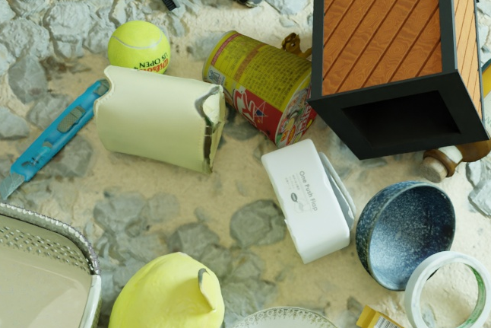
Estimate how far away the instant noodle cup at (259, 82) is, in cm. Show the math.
Endpoints: (220, 40), (313, 121)
Real span ≈ 13.1 cm
Span in the image = √((313 − 220)² + (121 − 40)²) = 123 px
Focal length ≈ 700 px
Depth = focal length × real span / span in the image = 700 × 13.1 / 123 = 74.6 cm
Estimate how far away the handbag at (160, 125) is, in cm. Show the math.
Endpoints: (95, 103), (222, 133)
Real span ≈ 13.2 cm
Span in the image = √((222 − 95)² + (133 − 103)²) = 130 px
Depth = focal length × real span / span in the image = 700 × 13.2 / 130 = 71.1 cm
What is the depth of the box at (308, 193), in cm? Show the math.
Endpoints: (293, 143), (335, 252)
Real span ≈ 11.7 cm
Span in the image = √((335 − 293)² + (252 − 143)²) = 117 px
Depth = focal length × real span / span in the image = 700 × 11.7 / 117 = 70.0 cm
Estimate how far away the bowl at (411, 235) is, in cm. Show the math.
Endpoints: (402, 181), (402, 291)
Real span ≈ 11.2 cm
Span in the image = 291 − 181 = 110 px
Depth = focal length × real span / span in the image = 700 × 11.2 / 110 = 71.3 cm
